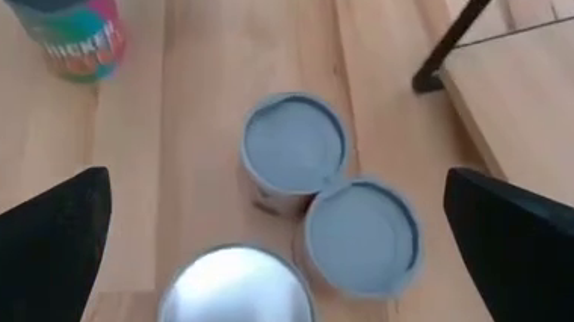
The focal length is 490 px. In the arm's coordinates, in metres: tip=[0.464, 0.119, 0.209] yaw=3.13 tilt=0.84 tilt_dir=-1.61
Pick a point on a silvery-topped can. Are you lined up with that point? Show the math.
Silvery-topped can: pixel (236, 312)
Spot straight below the gripper: (256, 271)
Offset right in the picture ≈ -0.009 m
Offset up in the picture ≈ -0.017 m
Picture right, in the arm's axes = (cos(yaw), sin(yaw)) = (cos(3.13), sin(3.13)) = (-1.000, 0.012)
Picture up, in the arm's axes = (-sin(yaw), cos(yaw)) = (-0.012, -1.000)
Move = offset right × picture right + offset up × picture up = -0.009 × (-1.000, 0.012) + (-0.017) × (-0.012, -1.000) = (0.009, 0.017) m
New position = tip + move = (0.464, 0.119) + (0.009, 0.017) = (0.473, 0.136) m
Distance to move = √(0.009² + 0.017²) = 0.019 m
Lined up (within 0.02 m)? 0.019 < 0.02, so yes
